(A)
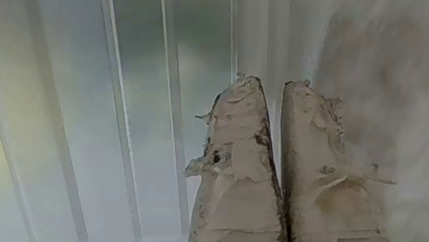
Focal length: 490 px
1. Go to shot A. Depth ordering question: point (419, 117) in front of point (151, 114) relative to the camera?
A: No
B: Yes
A: No
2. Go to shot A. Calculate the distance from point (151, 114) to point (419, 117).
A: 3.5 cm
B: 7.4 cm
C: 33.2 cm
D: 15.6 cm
D: 15.6 cm
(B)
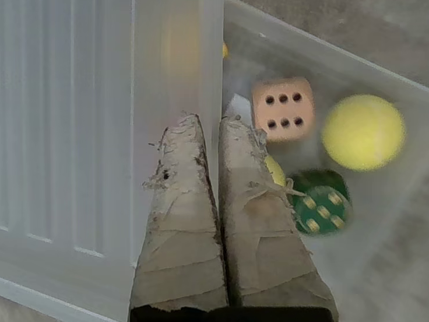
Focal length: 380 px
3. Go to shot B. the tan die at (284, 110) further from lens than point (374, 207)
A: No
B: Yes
A: No
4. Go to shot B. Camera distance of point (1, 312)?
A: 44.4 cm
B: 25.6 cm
A: 44.4 cm
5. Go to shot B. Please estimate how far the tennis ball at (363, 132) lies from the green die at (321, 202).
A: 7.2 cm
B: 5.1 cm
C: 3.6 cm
A: 7.2 cm
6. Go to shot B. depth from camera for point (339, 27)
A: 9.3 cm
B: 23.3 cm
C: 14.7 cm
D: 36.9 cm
D: 36.9 cm
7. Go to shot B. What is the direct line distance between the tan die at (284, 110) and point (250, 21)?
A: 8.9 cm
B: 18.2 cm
A: 8.9 cm
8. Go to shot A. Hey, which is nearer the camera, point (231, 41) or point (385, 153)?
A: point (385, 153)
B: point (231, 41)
B: point (231, 41)
